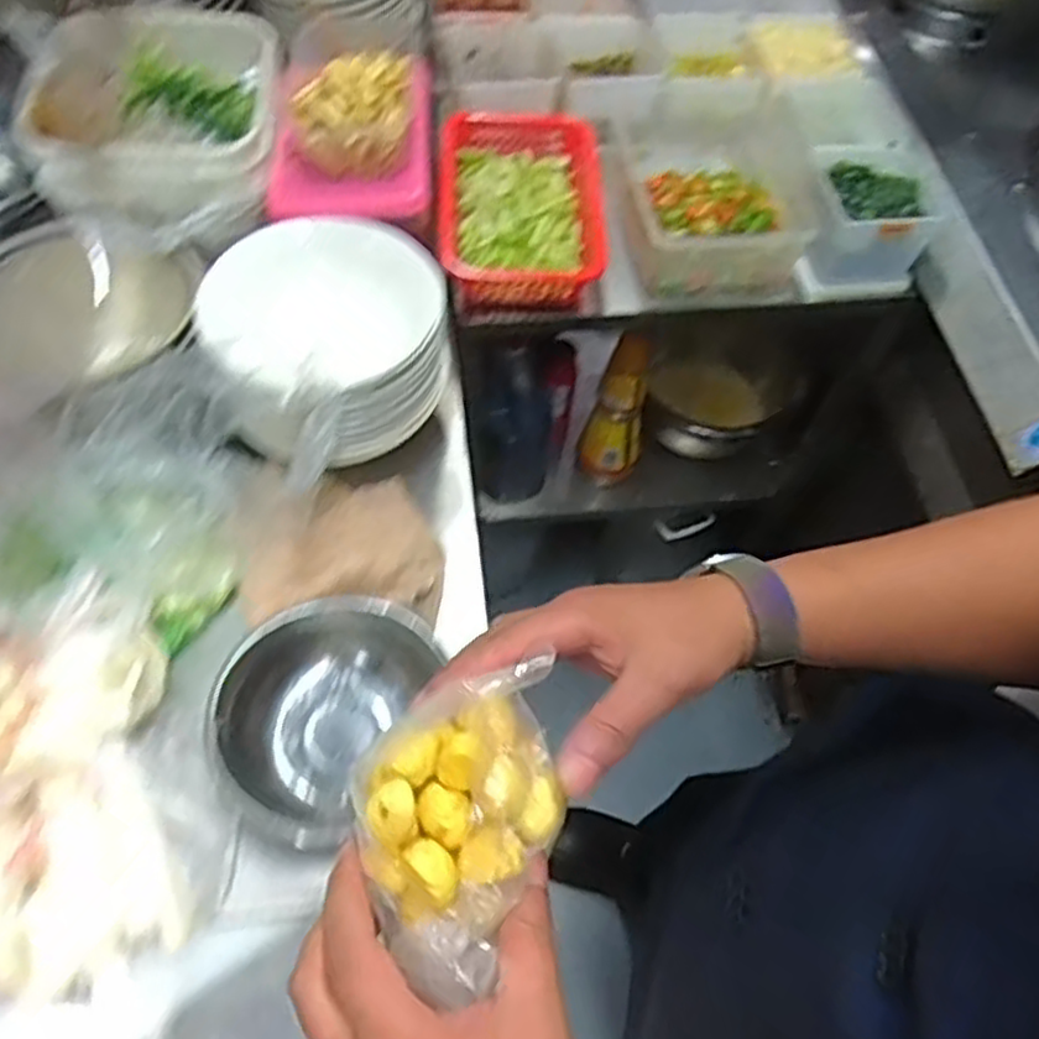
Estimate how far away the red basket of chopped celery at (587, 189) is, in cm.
88.1
